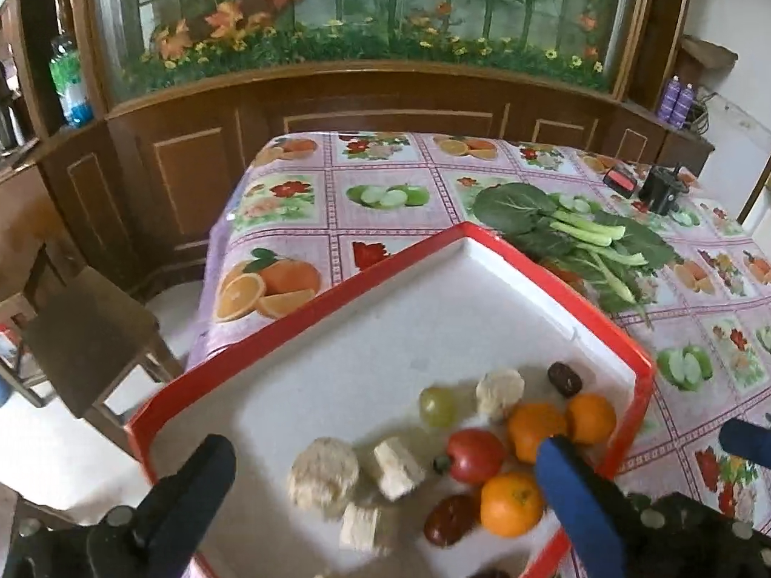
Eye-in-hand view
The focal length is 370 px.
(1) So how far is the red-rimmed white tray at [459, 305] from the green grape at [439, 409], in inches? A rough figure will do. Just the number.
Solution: 4
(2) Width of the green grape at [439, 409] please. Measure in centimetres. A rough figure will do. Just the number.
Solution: 2
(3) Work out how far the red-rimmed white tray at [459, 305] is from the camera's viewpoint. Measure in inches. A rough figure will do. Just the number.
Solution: 11
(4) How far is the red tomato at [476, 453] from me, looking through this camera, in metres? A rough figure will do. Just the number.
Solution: 0.18
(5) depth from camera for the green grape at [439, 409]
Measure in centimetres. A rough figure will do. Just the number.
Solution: 20
